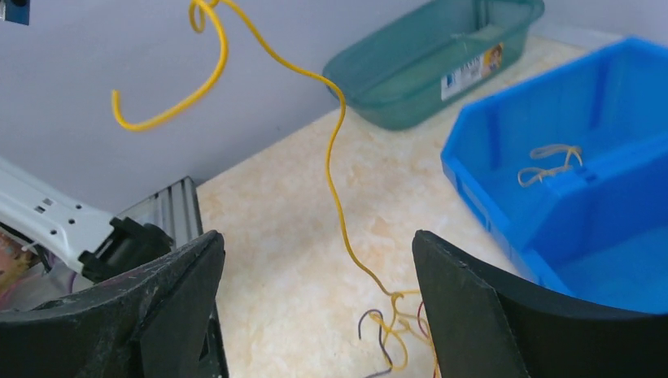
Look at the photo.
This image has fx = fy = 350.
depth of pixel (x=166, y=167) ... 0.70m
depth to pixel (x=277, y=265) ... 0.48m
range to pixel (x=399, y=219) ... 0.47m
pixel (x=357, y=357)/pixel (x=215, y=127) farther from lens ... Pixel (x=215, y=127)
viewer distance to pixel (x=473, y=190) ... 0.39m
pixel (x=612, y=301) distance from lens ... 0.32m
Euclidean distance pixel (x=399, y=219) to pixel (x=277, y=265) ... 0.18m
